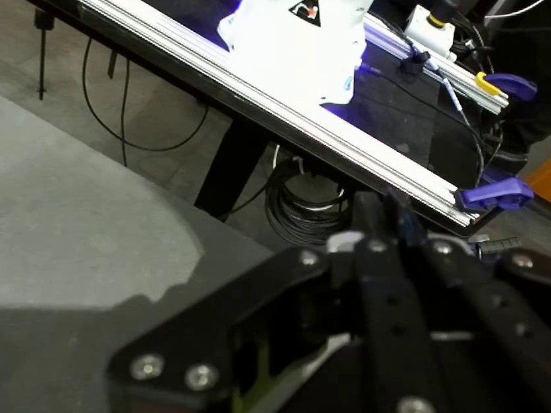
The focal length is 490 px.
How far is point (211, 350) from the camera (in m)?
0.089
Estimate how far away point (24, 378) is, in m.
0.240
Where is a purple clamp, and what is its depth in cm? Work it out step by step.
Position in the image: (506, 194)
Endpoints: (458, 207), (531, 188)
Size in pixels = √((531 − 458)² + (207 − 188)²) = 75 px
Real size ≈ 8.0 cm
Distance = focal length × real size ÷ size in pixels = 490 × 8.0 ÷ 75 = 52.3 cm
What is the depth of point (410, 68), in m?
0.697
